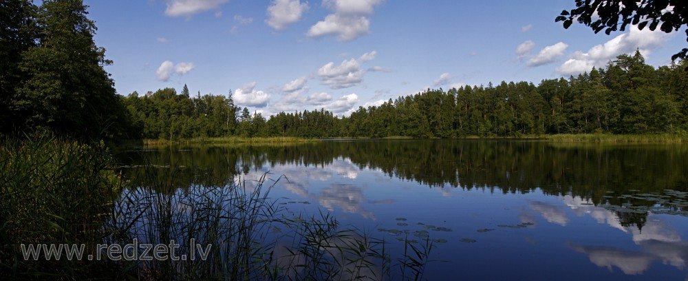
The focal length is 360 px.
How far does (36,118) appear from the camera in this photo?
22672 mm

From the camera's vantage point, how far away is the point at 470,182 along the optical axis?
1443 cm

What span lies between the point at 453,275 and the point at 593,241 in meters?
3.38

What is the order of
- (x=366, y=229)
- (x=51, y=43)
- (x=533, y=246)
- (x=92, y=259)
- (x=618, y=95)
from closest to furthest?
(x=92, y=259)
(x=533, y=246)
(x=366, y=229)
(x=51, y=43)
(x=618, y=95)

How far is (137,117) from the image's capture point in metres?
63.0

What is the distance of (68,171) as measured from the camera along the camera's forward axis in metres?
4.36

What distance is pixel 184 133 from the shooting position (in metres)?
65.8

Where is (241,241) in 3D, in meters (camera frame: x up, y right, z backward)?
(-1.59, -1.62, -5.64)

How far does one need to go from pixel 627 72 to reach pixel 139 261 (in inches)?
3300

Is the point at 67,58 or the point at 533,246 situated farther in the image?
the point at 67,58

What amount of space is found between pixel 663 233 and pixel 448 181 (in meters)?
7.92

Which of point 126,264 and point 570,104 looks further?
point 570,104

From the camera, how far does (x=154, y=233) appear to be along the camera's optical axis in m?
5.12

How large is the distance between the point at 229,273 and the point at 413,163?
2004 cm

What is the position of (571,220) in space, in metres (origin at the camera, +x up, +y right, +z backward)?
(-1.83, 5.25, -8.24)

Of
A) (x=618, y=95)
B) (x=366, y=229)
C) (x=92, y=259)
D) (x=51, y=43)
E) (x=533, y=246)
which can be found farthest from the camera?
(x=618, y=95)

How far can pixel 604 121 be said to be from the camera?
63.6 metres

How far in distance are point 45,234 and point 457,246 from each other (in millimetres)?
6031

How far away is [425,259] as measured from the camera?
582cm

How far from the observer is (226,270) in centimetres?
394

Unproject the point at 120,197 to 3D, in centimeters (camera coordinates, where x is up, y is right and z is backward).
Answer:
(-75, -295, -470)

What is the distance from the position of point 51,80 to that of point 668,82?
8494cm

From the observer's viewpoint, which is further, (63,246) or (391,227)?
(391,227)
